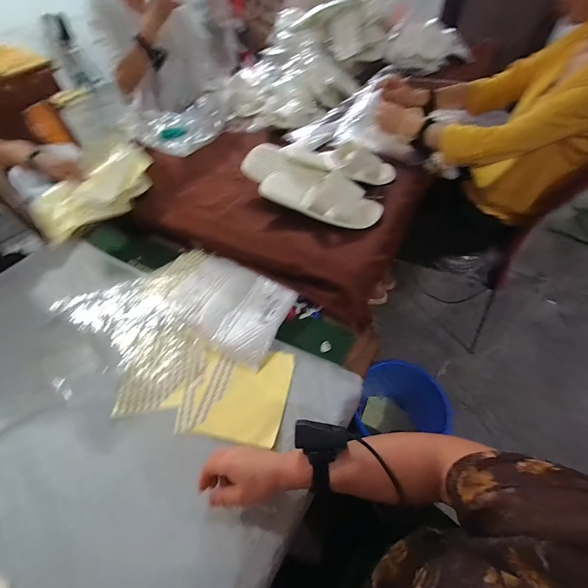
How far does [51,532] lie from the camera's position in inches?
15.47

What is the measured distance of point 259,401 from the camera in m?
0.499

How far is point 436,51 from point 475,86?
1.713ft

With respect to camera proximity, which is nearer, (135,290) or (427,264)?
(135,290)

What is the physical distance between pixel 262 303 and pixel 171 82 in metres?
1.109

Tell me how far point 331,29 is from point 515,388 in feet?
5.535

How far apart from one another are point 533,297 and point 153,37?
6.256 feet

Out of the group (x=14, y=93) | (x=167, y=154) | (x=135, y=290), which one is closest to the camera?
(x=135, y=290)

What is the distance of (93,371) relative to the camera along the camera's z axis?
55.1cm

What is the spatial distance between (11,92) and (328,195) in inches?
53.32

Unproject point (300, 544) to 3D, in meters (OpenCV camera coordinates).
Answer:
(0.014, 0.512, 0.554)

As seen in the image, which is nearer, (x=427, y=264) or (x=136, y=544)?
(x=136, y=544)

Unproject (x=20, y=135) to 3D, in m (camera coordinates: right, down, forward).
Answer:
(-1.091, -0.627, 1.127)

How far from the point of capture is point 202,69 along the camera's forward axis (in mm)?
1166

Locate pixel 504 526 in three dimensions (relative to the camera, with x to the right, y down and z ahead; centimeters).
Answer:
(18.9, 21.0, 24.2)

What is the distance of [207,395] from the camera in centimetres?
51.0

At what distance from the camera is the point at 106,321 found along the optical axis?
621 mm

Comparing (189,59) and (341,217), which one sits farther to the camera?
(189,59)

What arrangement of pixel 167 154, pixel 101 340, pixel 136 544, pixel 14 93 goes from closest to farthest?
pixel 136 544 → pixel 101 340 → pixel 167 154 → pixel 14 93

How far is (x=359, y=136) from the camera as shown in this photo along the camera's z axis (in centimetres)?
87.3

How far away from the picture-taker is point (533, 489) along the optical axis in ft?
0.780

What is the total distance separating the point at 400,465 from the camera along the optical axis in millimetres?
380

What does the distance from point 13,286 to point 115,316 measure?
33.1cm
